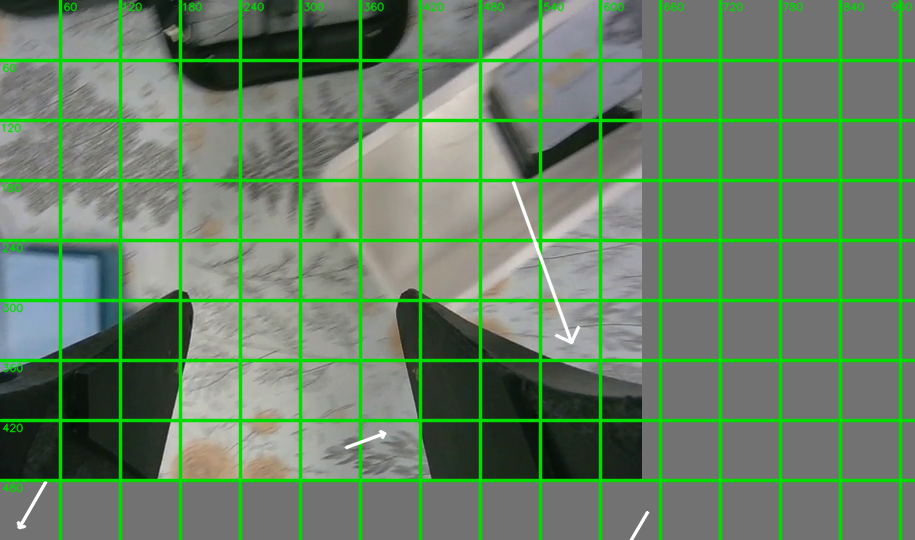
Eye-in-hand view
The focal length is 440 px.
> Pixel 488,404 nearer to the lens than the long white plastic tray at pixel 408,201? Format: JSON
{"result": true}
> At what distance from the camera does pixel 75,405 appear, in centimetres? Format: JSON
{"result_cm": 7.1}
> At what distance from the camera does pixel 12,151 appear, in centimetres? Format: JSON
{"result_cm": 25.3}
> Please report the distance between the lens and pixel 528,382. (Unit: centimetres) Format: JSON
{"result_cm": 7.2}
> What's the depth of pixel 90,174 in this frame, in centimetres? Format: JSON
{"result_cm": 25.9}
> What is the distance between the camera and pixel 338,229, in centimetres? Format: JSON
{"result_cm": 27.7}
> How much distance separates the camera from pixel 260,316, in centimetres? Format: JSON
{"result_cm": 27.7}
